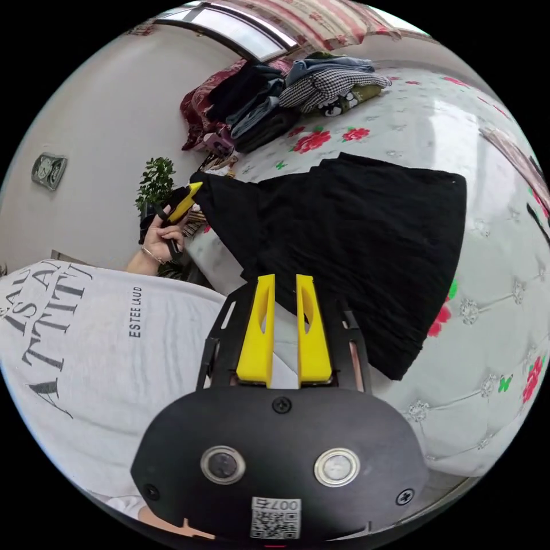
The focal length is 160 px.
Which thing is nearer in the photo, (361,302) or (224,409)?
(224,409)

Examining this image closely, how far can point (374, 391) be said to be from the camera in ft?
0.458

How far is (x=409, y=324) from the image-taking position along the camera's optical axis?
139 mm

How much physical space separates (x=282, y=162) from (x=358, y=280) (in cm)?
42.9

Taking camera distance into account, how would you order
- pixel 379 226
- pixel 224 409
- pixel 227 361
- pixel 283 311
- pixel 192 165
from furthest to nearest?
pixel 192 165, pixel 283 311, pixel 379 226, pixel 227 361, pixel 224 409

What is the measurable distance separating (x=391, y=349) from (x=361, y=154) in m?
0.357

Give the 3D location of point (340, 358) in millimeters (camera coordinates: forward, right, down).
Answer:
(62, 28, 34)

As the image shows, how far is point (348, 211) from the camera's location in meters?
0.215

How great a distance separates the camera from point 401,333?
0.140 metres

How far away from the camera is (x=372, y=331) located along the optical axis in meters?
0.159

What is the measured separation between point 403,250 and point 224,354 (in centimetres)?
21.5

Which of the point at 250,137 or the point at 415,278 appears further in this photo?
the point at 250,137

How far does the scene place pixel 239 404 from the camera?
0.044 meters

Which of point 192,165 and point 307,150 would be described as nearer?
point 307,150

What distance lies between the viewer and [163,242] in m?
0.309

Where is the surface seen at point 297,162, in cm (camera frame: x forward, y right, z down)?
(36.5, 6.0, -31.6)

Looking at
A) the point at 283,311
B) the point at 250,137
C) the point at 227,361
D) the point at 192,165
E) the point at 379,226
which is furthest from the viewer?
the point at 192,165

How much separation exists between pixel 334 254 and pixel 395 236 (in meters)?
0.087

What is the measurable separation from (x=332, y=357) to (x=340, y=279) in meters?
0.158

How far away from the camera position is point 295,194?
0.943 ft

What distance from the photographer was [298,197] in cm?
28.1

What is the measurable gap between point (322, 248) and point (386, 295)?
0.111 m

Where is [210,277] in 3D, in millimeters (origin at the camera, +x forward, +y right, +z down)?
(447, -189, -9)
